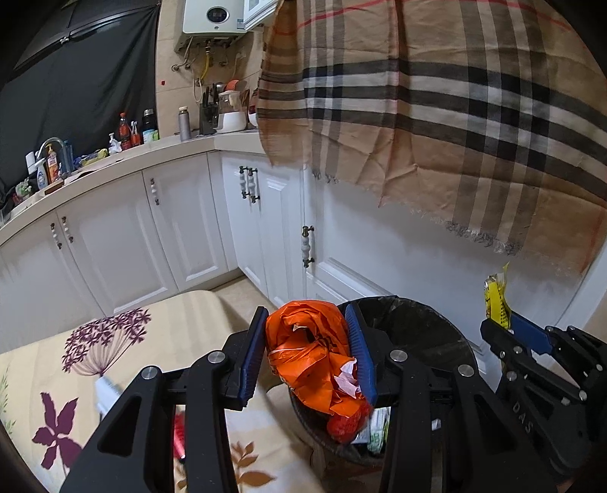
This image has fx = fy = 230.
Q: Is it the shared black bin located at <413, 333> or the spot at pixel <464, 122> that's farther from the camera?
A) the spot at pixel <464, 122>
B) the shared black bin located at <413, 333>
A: B
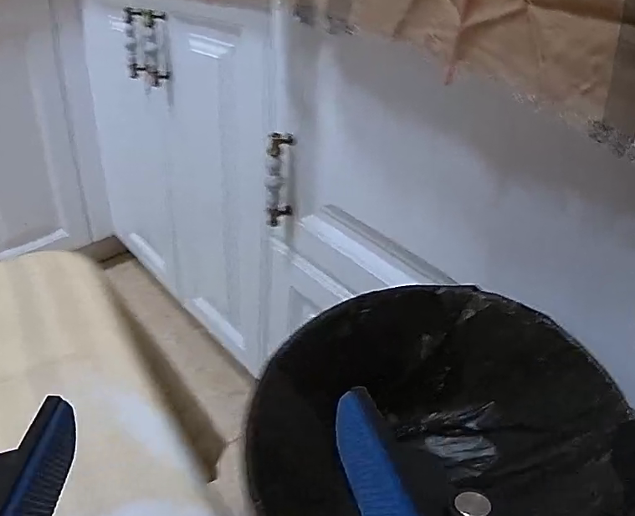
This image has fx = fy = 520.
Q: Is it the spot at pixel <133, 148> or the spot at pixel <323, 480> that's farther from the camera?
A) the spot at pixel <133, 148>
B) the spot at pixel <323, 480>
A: A
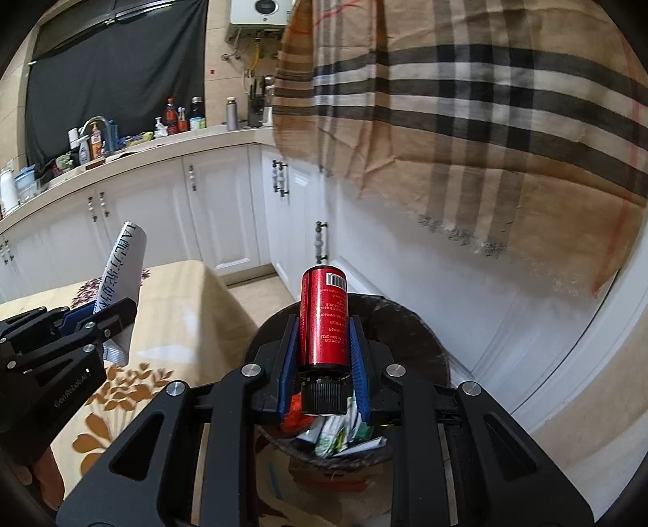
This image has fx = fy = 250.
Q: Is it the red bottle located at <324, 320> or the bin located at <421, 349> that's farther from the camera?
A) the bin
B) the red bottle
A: A
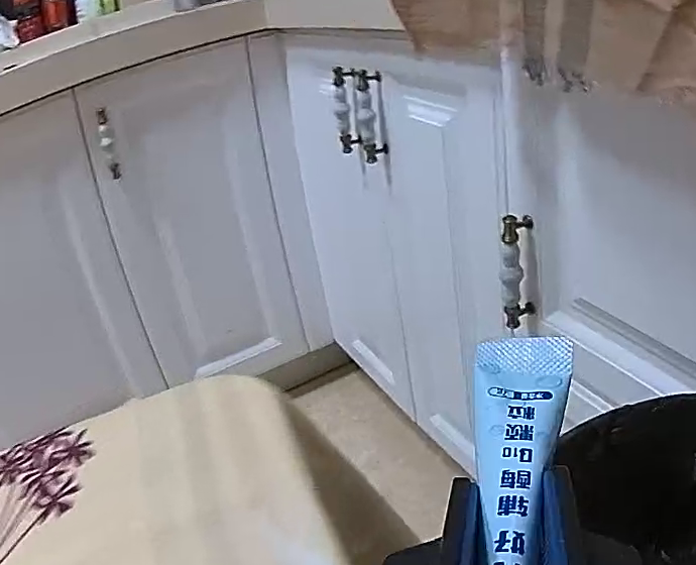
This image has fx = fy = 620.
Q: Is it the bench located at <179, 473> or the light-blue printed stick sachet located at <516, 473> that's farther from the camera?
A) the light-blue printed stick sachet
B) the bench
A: B
